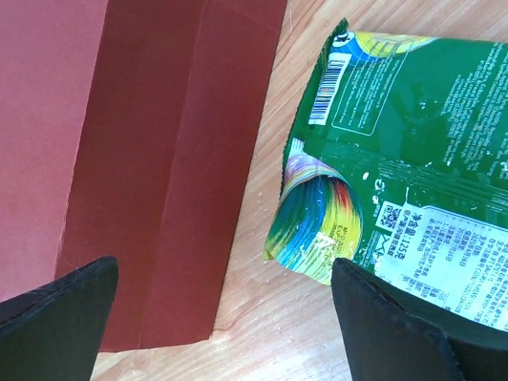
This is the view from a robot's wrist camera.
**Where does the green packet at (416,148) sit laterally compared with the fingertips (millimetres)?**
right 82 mm

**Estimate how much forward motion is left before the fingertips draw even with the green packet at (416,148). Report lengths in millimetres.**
43 mm

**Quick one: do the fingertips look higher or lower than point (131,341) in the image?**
higher

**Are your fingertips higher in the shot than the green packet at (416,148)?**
no

